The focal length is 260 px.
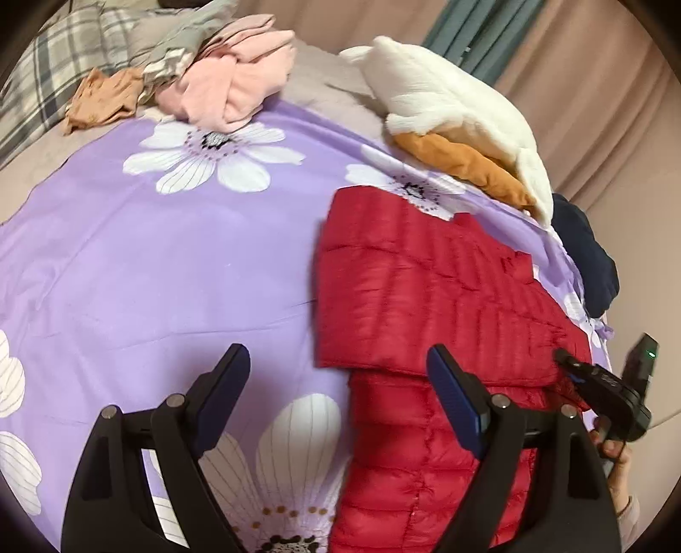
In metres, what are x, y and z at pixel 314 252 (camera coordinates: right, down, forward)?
(-0.025, -0.023, 0.251)

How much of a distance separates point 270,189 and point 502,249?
36.4 cm

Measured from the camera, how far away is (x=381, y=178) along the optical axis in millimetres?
397

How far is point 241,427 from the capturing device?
0.457 feet

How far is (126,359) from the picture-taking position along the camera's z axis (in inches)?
5.00

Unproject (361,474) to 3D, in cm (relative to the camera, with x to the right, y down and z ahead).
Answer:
(1.4, 12.7, 13.2)

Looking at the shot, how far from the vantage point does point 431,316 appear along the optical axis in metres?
0.192

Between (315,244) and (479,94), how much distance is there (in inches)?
16.46

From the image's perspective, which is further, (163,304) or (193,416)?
(163,304)

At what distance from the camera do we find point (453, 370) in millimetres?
88

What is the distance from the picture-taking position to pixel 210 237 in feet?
0.698

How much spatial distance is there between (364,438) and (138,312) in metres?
0.183

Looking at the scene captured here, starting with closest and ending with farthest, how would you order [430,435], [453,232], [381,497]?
1. [381,497]
2. [430,435]
3. [453,232]

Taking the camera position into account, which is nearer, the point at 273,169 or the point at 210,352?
the point at 210,352

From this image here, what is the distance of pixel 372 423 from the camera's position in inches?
5.97

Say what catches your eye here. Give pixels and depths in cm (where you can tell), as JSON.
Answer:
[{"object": "plaid cloth", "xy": [46, 72]}, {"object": "fluffy white garment", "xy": [447, 98], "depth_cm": 32.7}, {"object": "orange garment", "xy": [463, 166], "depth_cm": 37.5}, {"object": "purple bedspread", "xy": [149, 264], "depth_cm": 17.2}, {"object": "dark navy garment", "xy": [591, 264]}, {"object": "pink garment", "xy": [230, 93], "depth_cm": 29.7}]

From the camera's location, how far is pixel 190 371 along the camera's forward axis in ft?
0.479

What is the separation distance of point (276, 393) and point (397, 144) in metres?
0.405
